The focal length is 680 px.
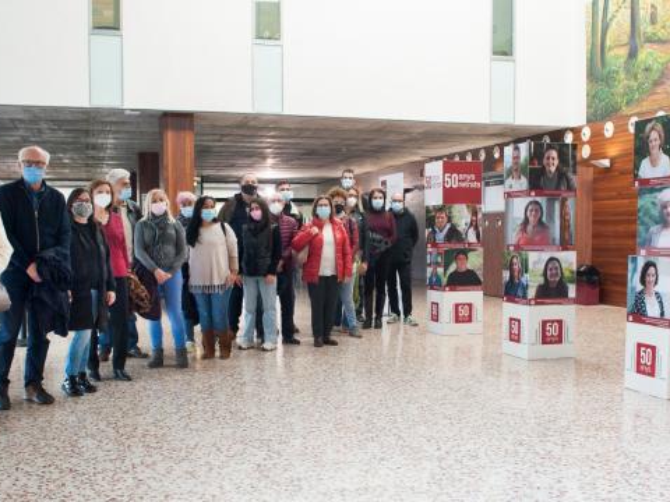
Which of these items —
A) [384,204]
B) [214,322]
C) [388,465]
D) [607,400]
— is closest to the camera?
[388,465]

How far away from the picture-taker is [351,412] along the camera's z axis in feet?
14.6

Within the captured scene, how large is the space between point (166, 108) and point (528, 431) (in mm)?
7364

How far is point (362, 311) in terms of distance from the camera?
899 centimetres

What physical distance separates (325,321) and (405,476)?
153 inches

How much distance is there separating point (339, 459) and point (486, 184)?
1103cm

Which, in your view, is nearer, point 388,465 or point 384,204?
point 388,465

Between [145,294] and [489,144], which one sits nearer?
[145,294]

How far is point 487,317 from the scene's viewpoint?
32.1 ft

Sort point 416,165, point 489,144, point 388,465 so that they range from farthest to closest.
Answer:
point 416,165 → point 489,144 → point 388,465

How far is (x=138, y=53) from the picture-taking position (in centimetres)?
944

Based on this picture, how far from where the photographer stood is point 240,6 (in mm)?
9862

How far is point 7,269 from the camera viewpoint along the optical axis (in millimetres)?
4387

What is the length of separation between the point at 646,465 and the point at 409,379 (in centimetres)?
216

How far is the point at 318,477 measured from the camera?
3.25 m

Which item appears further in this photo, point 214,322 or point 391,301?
point 391,301

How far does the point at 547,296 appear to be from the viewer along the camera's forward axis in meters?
6.50

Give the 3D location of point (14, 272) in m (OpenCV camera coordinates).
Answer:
(-2.11, 0.14, 4.37)

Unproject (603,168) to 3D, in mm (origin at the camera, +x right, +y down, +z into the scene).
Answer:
(4263, -1322, 11146)

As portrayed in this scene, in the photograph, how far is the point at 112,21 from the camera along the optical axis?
370 inches

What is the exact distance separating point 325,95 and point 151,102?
8.58 ft

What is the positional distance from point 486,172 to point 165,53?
709cm

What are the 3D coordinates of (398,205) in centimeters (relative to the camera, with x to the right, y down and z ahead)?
(81, -58, 879)
